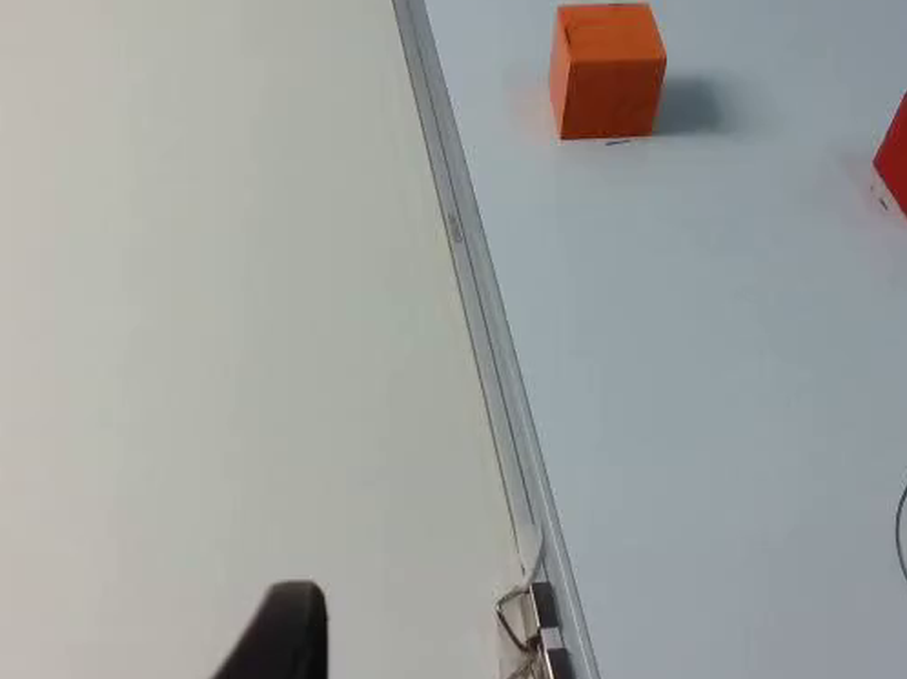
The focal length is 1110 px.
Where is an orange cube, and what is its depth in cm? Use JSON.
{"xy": [605, 68], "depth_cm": 57.0}
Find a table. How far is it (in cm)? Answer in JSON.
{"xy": [121, 283], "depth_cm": 53.4}
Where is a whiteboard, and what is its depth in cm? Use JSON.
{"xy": [703, 394], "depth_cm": 49.3}
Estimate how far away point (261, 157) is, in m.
0.599
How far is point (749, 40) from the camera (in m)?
0.670
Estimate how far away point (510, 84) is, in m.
0.639
